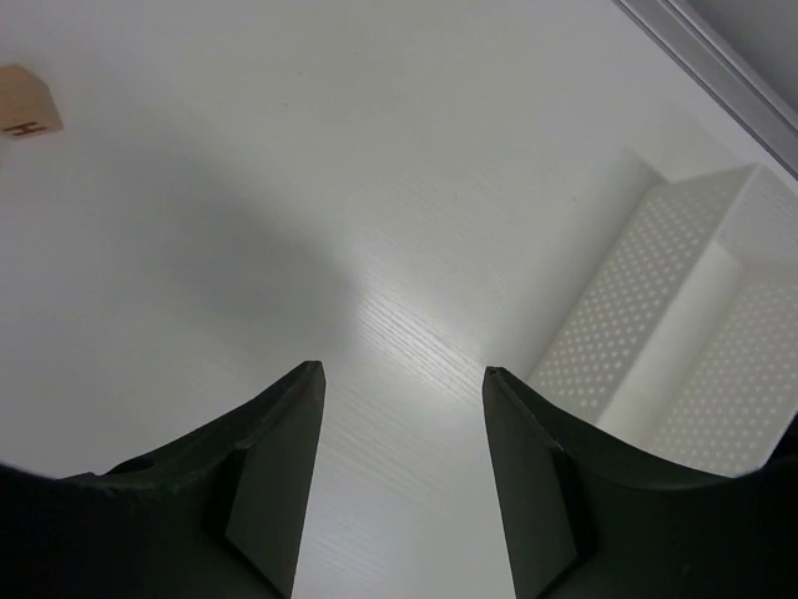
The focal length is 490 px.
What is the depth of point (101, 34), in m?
0.305
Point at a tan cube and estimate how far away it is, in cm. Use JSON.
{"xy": [29, 112], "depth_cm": 28.0}
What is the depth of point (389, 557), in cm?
36.9
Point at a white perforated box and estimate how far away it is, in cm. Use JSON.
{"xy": [671, 355], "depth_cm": 40.6}
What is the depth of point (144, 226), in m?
0.318
